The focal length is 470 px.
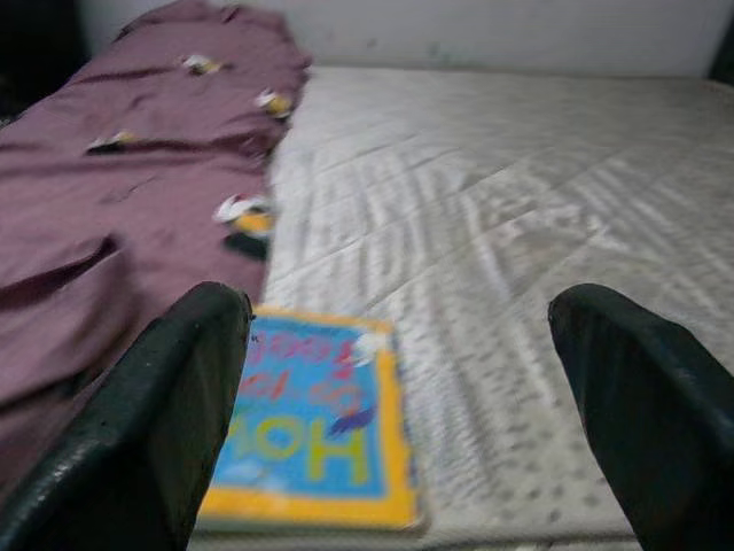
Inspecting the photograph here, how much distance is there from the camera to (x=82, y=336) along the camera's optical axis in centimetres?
28.3

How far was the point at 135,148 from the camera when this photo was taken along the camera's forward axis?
2.184 feet

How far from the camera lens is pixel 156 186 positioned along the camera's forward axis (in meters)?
0.587

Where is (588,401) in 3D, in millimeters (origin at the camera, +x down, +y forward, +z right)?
(25, 88, 42)

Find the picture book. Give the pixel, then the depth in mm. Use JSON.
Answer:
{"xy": [310, 429], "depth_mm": 318}

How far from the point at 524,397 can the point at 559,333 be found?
0.949ft

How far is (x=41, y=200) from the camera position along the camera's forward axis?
0.550 m

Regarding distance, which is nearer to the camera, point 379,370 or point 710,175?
point 379,370

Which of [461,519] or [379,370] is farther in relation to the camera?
[379,370]

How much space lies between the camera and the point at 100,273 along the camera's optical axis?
0.299 m

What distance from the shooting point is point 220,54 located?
3.722 feet

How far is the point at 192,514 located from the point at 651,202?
2.488 ft

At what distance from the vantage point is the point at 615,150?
853 millimetres

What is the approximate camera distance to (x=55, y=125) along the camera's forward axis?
0.781 m

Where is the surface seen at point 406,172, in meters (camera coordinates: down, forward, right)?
(-0.153, 0.727, 0.062)

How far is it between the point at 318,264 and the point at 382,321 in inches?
4.52

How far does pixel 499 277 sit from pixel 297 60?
0.909 metres

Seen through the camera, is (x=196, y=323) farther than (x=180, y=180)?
No
